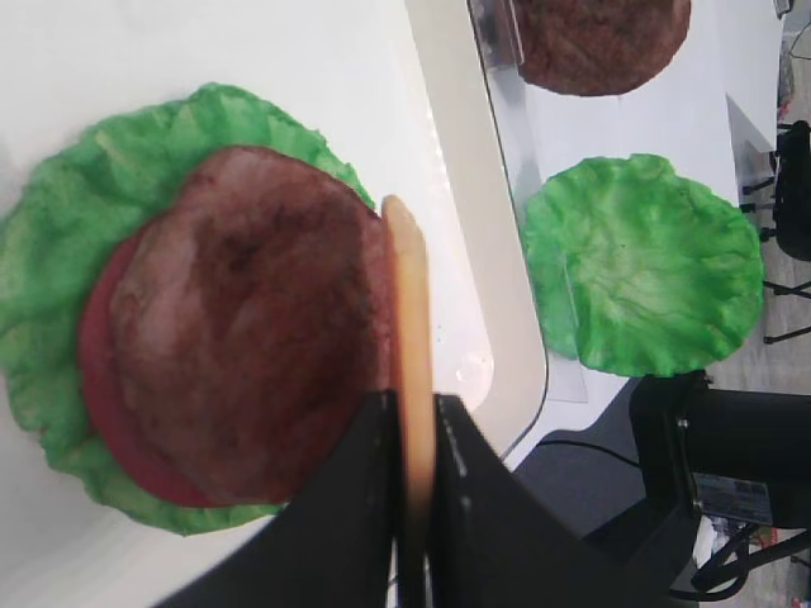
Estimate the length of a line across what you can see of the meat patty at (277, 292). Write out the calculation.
Actual size ~ 8.3 cm
Edge pixels: (150, 445), (357, 197)
Size in the image = sqrt((357 - 150)**2 + (445 - 197)**2) = 323 px
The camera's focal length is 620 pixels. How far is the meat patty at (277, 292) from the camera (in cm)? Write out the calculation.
Depth = focal length * actual size / size in the image = 620 * 8.3 / 323 = 15.9 cm
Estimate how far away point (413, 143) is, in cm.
26.0
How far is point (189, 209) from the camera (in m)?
0.14
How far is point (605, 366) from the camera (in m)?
0.34
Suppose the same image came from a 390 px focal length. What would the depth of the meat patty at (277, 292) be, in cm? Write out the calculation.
Depth = focal length * actual size / size in the image = 390 * 8.3 / 323 = 10.0 cm
